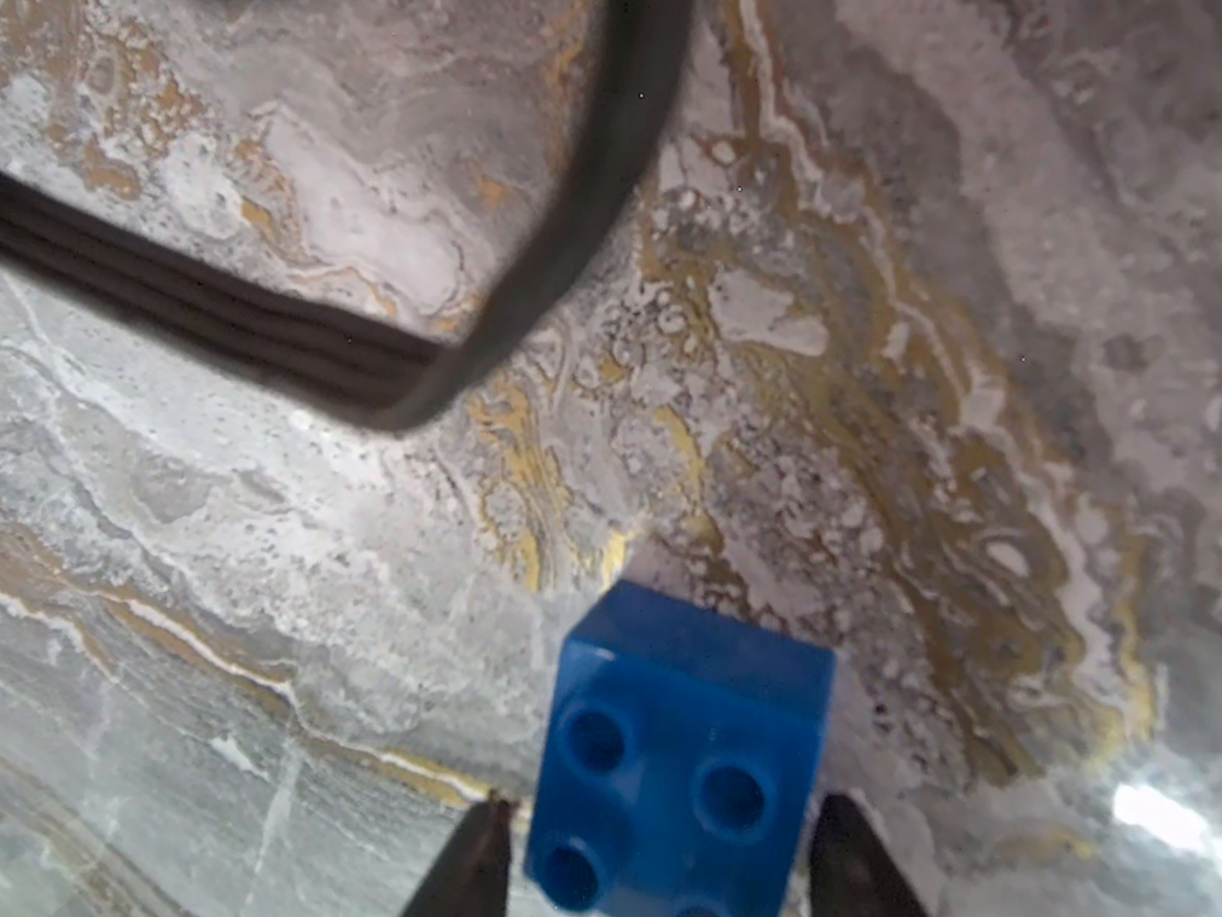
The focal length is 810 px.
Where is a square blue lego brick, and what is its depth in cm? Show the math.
Position in the image: (684, 744)
Endpoints: (545, 747), (804, 812)
Size in pixels = √((804 - 545)² + (812 - 747)²) = 267 px
True size ≈ 3.0 cm
Distance from the camera = focal length × true size / size in pixels = 810 × 3.0 / 267 = 9.1 cm
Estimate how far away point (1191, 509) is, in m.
0.094
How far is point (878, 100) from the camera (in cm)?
9.9
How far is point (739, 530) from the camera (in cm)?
10.9
